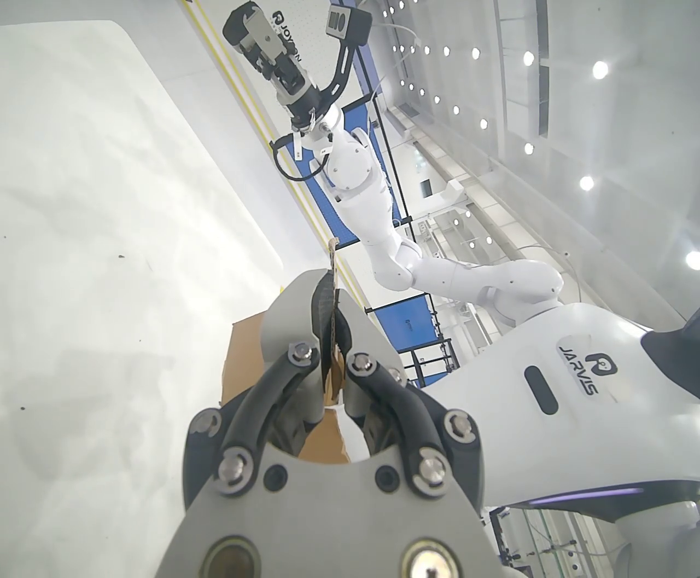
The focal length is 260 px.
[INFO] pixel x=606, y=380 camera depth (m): 0.3
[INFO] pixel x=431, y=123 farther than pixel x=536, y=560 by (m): 2.2
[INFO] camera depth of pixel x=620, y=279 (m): 3.4
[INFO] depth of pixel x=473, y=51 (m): 4.2
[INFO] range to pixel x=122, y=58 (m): 0.4
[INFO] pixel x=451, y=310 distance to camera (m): 5.2
